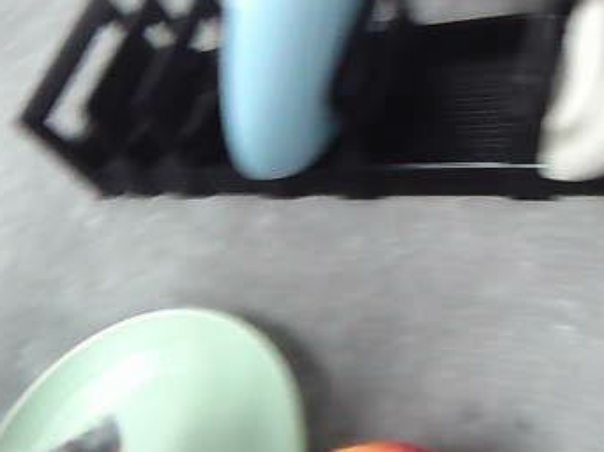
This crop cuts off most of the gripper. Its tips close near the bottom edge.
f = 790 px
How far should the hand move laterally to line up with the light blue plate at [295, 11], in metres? Something like 0.029 m left.
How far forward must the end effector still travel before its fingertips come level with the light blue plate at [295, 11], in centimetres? Close to 22.3 cm.
